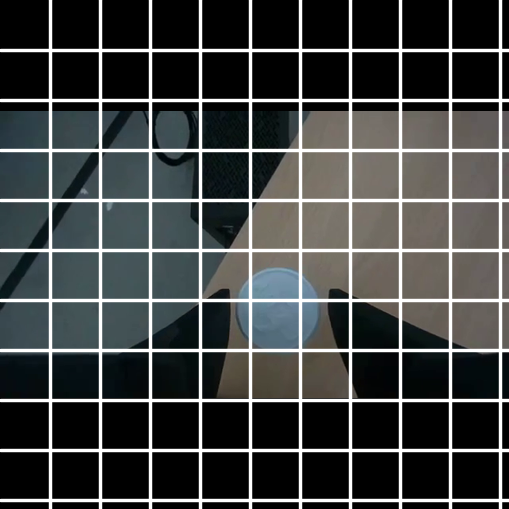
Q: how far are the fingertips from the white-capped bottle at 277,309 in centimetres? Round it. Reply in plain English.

Right now, the white-capped bottle at 277,309 is 1 centimetre from the gripper tips.

